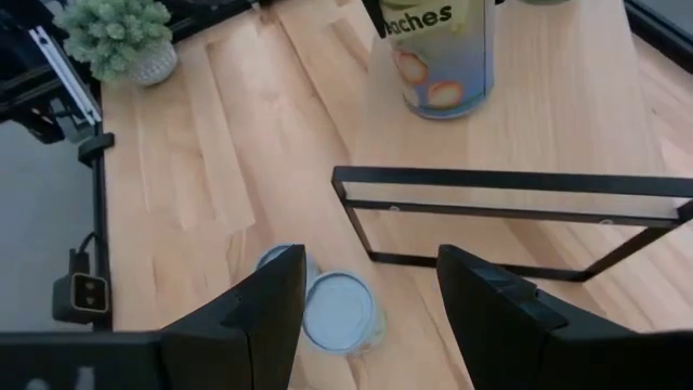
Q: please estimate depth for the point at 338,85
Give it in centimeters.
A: It's 50 centimeters away.
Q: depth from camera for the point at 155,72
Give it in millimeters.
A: Somewhere near 547 millimeters.
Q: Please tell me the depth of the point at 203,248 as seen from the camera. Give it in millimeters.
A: 424 millimeters, roughly.
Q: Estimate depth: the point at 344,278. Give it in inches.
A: Close to 12 inches.
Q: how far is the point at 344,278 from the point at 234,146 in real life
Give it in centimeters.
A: Just about 28 centimeters.
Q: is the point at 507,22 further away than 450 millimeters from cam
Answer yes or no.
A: no
